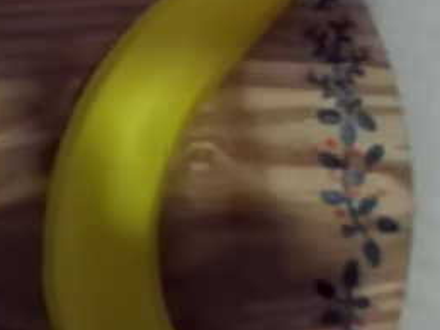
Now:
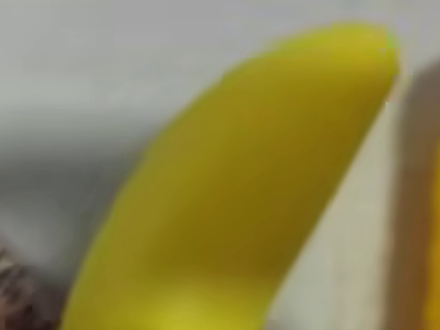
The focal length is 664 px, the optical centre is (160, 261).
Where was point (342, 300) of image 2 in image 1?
out of view
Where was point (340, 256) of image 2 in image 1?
out of view
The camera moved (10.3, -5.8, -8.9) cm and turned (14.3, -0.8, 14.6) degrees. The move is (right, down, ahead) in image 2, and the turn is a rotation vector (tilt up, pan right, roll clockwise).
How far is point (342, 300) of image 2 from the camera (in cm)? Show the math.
Match in image 1: out of view, so can't triangulate
Estimated depth ≈ 31.2 cm
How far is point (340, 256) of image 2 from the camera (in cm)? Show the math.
Match in image 1: out of view, so can't triangulate
Estimated depth ≈ 31.4 cm
